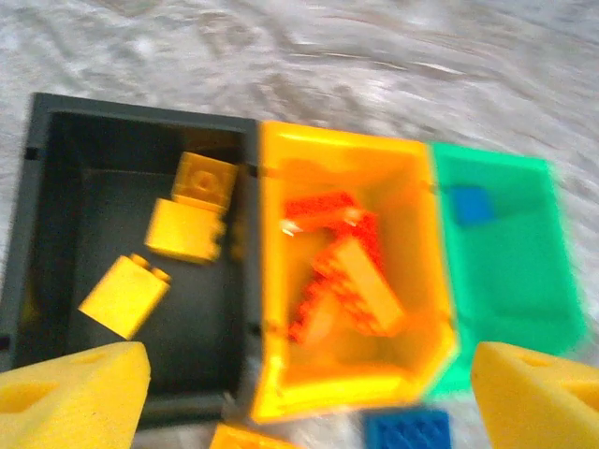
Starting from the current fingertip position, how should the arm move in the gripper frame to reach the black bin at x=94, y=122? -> 5 inches left, 1 inch up and 5 inches forward
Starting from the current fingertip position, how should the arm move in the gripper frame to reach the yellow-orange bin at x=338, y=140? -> 1 inch right, 1 inch up and 7 inches forward
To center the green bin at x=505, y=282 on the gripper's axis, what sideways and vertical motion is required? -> 7 inches right, 5 inches down
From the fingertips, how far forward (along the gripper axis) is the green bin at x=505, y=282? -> 8 inches
